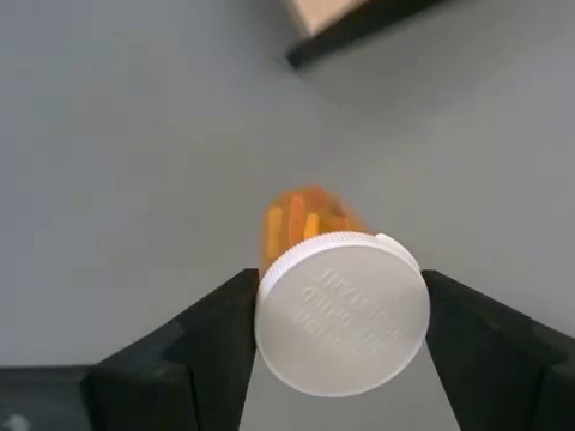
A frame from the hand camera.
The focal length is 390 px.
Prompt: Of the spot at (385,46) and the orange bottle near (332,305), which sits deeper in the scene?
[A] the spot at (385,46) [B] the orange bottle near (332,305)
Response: [A]

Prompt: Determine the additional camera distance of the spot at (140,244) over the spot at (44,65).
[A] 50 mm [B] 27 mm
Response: [B]

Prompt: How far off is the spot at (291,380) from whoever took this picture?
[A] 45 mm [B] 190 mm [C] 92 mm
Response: [C]

